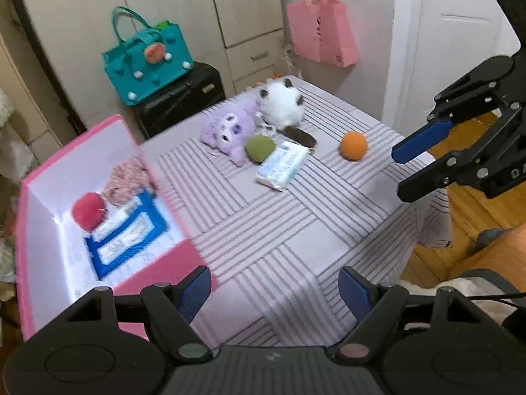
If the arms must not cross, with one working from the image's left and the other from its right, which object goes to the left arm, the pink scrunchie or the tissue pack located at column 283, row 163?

the pink scrunchie

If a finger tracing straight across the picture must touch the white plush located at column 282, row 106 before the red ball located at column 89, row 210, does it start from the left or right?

right

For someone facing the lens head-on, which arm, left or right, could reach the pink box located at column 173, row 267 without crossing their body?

right

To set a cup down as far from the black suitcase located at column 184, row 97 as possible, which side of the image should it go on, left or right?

right

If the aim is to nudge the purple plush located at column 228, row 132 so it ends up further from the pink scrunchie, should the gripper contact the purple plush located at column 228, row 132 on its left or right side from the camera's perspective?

left

